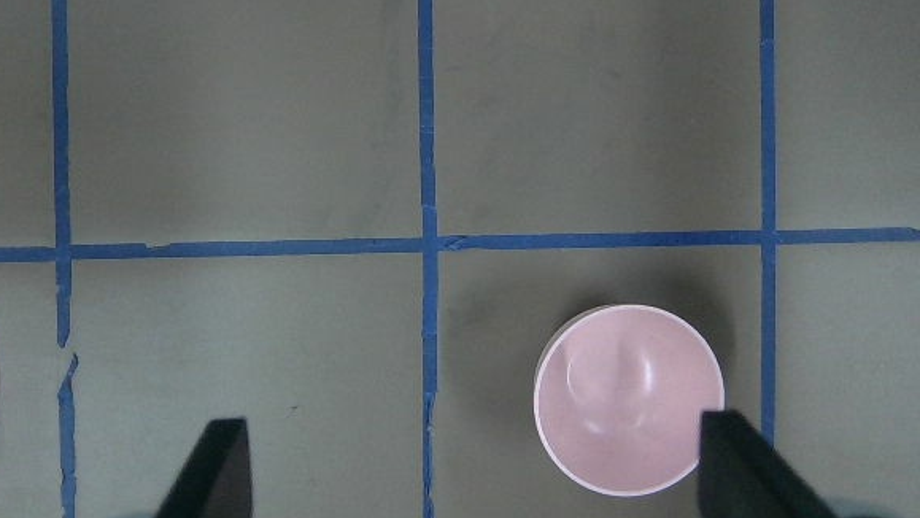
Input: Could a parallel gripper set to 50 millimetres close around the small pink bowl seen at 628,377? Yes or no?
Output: no
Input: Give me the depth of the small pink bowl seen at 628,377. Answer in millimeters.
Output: 504 millimetres
